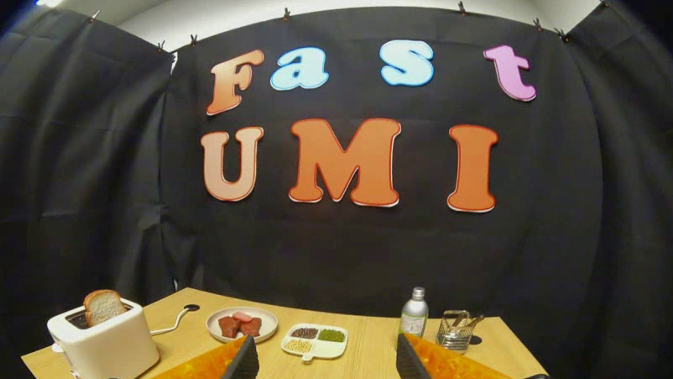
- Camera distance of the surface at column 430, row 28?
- 0.936 m.
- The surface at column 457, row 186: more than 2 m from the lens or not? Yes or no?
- No.
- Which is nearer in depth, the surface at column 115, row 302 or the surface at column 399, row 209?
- The surface at column 115, row 302.
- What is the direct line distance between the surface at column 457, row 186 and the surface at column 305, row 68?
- 0.769 m.
